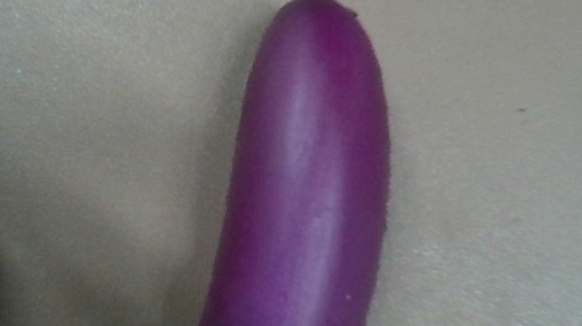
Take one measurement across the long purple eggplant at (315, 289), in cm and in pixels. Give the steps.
True size ≈ 3.7 cm
Edge pixels: (216, 262), (370, 305)
Size in pixels = √((370 - 216)² + (305 - 262)²) = 160 px
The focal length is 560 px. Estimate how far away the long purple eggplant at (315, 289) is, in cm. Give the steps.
Distance from the camera = focal length · true size / size in pixels = 560 · 3.7 / 160 = 12.9 cm
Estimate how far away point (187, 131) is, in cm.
15.8
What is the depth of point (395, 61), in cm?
16.5
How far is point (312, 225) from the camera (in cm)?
12.1
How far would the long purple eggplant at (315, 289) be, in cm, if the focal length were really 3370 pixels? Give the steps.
Distance from the camera = focal length · true size / size in pixels = 3370 · 3.7 / 160 = 77.9 cm
